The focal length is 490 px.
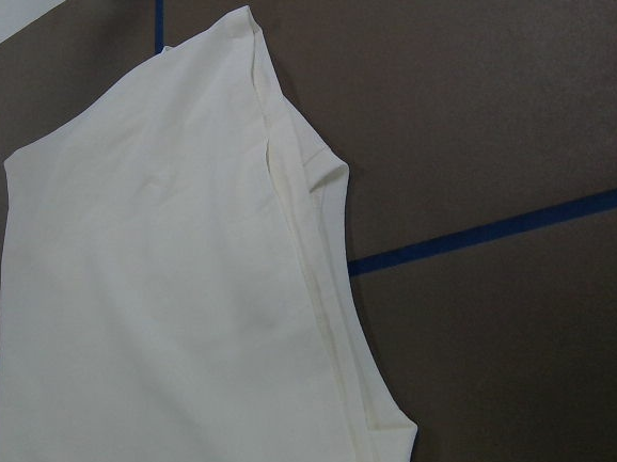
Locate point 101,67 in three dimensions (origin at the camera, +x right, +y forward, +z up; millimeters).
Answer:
(-207, 497, 164)

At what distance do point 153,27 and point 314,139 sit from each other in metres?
0.241

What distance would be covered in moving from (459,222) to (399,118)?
8.3cm

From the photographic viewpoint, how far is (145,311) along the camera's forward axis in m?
0.369

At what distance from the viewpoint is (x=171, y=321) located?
0.355m

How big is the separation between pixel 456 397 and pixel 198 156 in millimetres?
263

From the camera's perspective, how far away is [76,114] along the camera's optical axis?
493 mm

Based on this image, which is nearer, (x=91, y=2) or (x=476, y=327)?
(x=476, y=327)

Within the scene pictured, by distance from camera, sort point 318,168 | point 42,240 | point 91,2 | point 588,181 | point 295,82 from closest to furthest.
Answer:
point 588,181 → point 318,168 → point 295,82 → point 42,240 → point 91,2

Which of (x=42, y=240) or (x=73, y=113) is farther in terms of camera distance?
(x=73, y=113)

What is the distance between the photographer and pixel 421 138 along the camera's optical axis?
12.28 inches

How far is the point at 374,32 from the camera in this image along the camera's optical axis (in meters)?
0.353

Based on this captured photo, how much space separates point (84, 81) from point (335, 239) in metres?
0.346

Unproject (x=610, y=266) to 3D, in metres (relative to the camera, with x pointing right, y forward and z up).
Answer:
(0.150, 0.244, -0.018)

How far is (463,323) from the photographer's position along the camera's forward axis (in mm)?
268

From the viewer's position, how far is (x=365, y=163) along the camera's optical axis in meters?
0.326

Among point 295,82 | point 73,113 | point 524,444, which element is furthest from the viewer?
point 73,113

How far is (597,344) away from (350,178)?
0.170m

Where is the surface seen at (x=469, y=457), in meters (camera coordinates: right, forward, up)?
(0.081, 0.248, -0.114)

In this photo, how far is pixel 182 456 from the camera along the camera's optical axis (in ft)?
1.046

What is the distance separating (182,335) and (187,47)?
253 mm

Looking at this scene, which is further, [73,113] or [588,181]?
[73,113]

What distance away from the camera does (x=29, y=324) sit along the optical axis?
0.427 m
